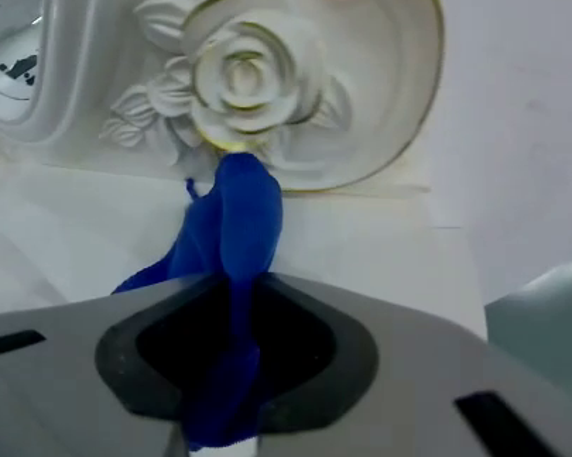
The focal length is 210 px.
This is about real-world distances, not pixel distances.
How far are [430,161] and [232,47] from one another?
0.399 ft

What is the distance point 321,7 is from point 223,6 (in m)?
0.04

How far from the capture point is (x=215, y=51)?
5.7 cm

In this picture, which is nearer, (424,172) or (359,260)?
(424,172)

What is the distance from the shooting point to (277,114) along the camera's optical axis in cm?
7.9

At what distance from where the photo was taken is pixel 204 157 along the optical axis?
0.441 feet

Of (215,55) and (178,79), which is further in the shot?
(178,79)

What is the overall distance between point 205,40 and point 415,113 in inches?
3.99

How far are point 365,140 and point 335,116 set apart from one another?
22 mm

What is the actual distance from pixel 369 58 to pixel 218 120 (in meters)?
0.07

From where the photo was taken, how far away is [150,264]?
0.13 meters

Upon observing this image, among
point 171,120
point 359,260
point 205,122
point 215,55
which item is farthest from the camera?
point 359,260

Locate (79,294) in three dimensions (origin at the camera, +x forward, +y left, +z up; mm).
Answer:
(115, 144, -59)

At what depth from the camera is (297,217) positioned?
0.524ft

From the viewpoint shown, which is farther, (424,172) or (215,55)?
(424,172)

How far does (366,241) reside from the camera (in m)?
0.15

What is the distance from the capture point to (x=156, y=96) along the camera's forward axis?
0.09m

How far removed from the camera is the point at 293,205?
0.16 meters

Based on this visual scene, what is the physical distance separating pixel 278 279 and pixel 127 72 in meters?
0.14

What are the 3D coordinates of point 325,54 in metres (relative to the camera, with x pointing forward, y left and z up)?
(0.068, -0.019, 0.068)

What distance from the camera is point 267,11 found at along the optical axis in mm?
55

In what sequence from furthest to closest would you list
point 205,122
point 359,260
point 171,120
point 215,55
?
point 359,260 > point 171,120 > point 205,122 > point 215,55

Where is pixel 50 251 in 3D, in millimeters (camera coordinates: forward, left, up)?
(125, 204, -37)
